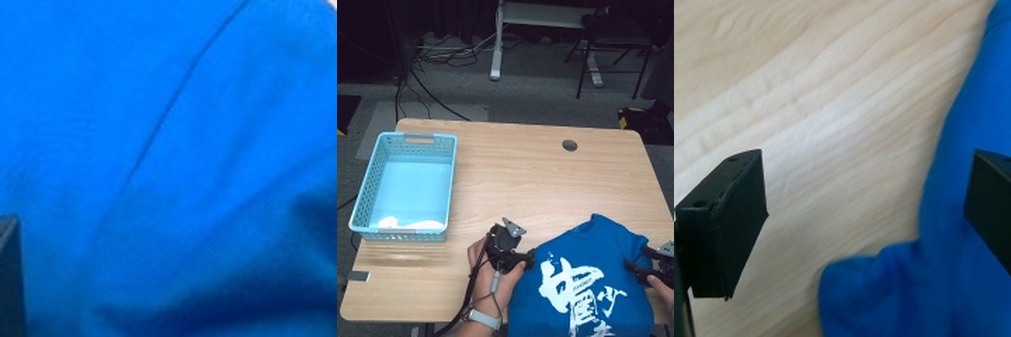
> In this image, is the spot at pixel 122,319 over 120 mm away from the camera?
No
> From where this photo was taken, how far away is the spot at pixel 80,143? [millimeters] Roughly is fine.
110
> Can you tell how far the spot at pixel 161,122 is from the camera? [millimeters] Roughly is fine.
111
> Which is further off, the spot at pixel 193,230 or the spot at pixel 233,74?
spot at pixel 233,74
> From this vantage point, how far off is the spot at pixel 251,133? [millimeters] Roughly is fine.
107
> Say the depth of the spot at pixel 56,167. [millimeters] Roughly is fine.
106
